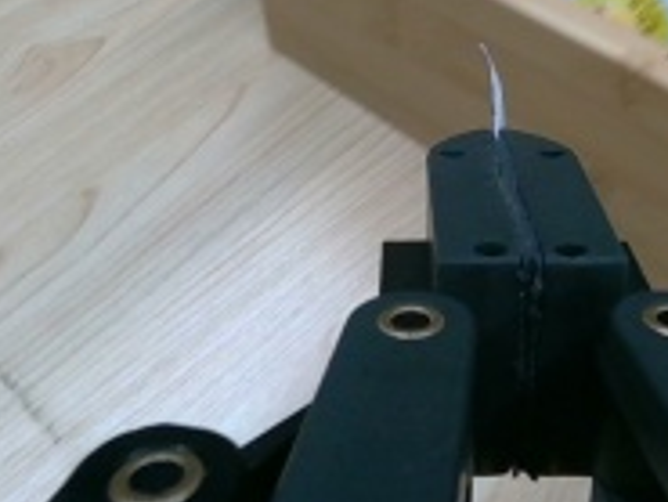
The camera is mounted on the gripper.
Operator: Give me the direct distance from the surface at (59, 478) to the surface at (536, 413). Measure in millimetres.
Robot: About 157 mm apart.
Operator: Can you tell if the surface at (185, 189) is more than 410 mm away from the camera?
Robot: No
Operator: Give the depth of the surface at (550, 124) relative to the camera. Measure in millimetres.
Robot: 206 mm.
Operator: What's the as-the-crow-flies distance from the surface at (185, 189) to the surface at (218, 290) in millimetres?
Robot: Close to 42 mm.
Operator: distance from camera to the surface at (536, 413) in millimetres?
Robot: The depth is 89 mm.
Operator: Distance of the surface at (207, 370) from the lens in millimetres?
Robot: The surface at (207, 370) sits about 223 mm away.
